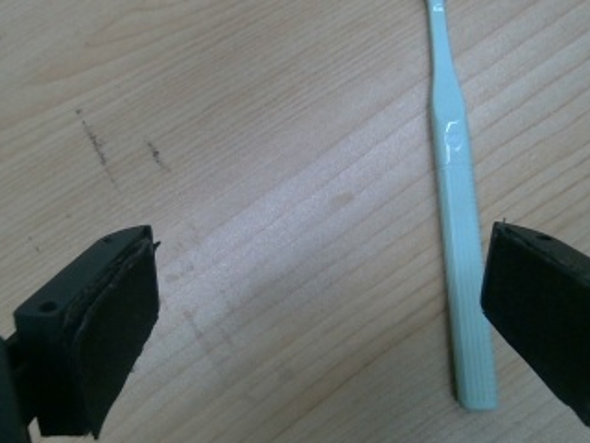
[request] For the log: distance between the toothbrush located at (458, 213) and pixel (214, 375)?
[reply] 10.9 cm.
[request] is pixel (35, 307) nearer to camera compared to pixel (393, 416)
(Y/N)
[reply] Y.
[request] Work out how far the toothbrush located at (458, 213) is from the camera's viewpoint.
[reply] 14.7 cm.
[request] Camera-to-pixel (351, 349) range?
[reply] 14.8 cm.
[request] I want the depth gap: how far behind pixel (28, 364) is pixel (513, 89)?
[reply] 9.7 cm.
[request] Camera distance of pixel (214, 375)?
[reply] 15.1 cm.
